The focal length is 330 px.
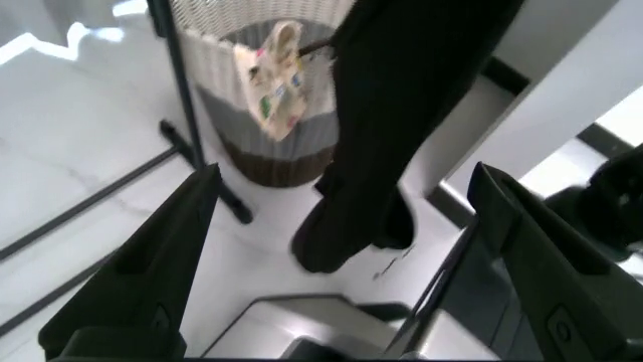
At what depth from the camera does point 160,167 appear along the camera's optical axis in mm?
905

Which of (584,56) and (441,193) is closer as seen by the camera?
(584,56)

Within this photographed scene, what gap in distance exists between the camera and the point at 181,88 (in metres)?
0.641

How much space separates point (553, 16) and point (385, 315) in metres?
1.268

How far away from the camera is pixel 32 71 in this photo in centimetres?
98.0

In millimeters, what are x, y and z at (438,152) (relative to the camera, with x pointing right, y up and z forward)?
(422, 109, 1163)

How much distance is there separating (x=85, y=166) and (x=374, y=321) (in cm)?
83.4

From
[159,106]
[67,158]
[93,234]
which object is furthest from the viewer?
[159,106]

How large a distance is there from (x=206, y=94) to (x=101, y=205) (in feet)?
1.358

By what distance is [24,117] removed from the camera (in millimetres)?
900

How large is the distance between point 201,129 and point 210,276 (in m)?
0.393

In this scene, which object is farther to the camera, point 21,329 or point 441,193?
point 441,193

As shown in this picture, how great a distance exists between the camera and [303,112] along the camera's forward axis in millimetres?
616

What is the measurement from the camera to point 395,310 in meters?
0.608

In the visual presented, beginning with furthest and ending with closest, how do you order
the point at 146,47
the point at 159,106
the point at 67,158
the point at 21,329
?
the point at 146,47, the point at 159,106, the point at 67,158, the point at 21,329

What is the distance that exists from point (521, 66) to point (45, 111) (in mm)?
1697

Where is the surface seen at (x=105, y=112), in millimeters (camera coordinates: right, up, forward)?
(-643, 212, 967)

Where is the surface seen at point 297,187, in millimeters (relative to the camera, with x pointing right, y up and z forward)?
(-65, -14, 957)

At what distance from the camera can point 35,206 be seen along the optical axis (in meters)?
0.787

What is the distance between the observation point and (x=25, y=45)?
1.011 metres

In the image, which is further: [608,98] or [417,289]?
[417,289]

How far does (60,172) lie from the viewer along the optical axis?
844 millimetres

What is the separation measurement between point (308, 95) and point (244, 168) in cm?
34.1
